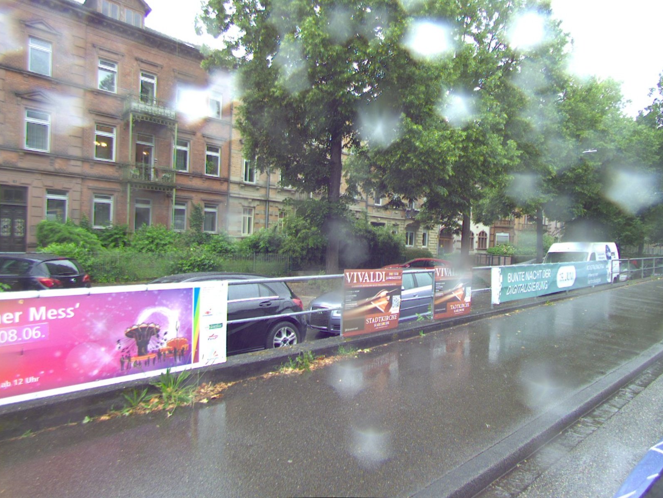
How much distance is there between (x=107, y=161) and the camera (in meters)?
22.4

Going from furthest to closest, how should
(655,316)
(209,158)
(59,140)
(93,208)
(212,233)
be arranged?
1. (209,158)
2. (212,233)
3. (93,208)
4. (59,140)
5. (655,316)

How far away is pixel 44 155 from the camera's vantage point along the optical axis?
20618 millimetres

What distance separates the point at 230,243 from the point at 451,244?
29762 mm

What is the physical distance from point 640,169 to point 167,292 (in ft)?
109

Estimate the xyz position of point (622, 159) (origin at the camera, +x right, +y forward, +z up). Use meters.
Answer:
(21.11, 29.65, 6.23)

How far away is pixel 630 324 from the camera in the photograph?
23.4 ft

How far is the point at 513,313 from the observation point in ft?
26.0

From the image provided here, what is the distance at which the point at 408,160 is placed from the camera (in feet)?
39.1

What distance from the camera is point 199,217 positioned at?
26176 mm

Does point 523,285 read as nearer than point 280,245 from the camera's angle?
Yes

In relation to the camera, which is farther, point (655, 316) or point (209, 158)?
point (209, 158)

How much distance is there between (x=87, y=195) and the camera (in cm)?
2201

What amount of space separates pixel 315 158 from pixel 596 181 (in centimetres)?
2353

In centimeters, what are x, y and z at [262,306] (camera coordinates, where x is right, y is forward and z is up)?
(-111, 659, -89)

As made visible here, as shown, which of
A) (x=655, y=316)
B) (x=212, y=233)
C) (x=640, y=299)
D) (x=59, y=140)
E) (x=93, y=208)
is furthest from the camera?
(x=212, y=233)

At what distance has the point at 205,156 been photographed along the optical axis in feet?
86.6

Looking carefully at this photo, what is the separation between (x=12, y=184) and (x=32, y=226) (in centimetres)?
208

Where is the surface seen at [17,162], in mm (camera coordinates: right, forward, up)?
(-15175, 19918, 4001)

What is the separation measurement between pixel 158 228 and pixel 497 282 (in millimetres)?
19312

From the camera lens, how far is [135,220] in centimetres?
2447

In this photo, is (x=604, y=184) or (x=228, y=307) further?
(x=604, y=184)

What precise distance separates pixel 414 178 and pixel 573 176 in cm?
2038
